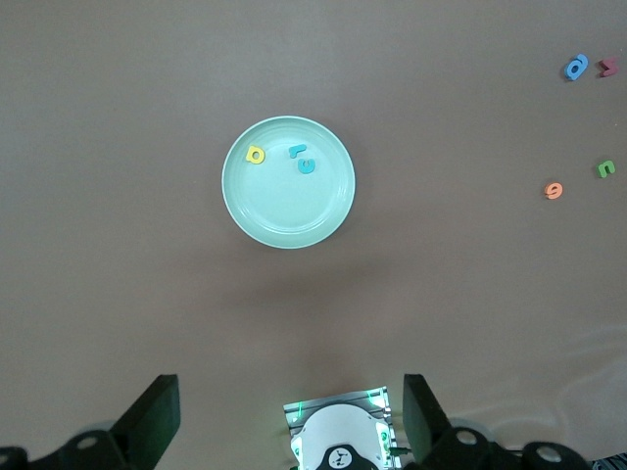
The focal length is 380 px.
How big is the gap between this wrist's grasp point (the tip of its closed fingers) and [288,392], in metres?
0.575

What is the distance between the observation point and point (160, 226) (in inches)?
23.56

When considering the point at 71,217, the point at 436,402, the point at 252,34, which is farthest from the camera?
the point at 71,217

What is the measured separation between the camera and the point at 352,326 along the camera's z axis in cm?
66.4

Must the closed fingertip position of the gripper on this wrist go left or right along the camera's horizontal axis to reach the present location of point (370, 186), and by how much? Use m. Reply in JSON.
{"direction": "right", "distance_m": 0.096}

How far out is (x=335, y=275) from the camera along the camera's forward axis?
63.6 centimetres

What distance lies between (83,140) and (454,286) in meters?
0.632

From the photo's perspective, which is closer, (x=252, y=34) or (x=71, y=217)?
(x=252, y=34)

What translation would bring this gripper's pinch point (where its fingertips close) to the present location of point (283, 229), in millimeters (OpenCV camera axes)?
(-42, -78, 436)

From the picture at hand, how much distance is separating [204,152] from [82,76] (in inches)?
7.65

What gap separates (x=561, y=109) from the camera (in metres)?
0.580

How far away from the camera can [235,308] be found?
644mm

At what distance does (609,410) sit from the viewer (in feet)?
2.436

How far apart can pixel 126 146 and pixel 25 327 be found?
14.22 inches

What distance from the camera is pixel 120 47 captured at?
0.527 meters

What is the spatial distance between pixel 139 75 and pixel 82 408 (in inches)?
23.09

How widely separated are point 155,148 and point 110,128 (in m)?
0.069

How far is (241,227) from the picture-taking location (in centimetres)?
57.8

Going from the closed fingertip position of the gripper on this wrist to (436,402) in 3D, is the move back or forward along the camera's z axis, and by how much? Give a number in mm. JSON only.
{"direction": "back", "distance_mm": 39}

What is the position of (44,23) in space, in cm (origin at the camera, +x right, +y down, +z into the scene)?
(-37.1, -29.5, 51.4)

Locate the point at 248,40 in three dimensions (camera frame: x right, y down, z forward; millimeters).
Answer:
(-96, -281, 533)

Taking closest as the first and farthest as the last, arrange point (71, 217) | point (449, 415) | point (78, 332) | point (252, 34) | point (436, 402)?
1. point (436, 402)
2. point (252, 34)
3. point (71, 217)
4. point (78, 332)
5. point (449, 415)

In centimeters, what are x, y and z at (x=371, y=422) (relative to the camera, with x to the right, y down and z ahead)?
(10.1, 33.6, 69.3)

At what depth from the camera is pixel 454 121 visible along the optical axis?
0.577m

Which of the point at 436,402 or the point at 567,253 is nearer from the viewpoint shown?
the point at 436,402

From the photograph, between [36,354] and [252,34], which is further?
[36,354]

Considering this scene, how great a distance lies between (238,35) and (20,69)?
309 mm
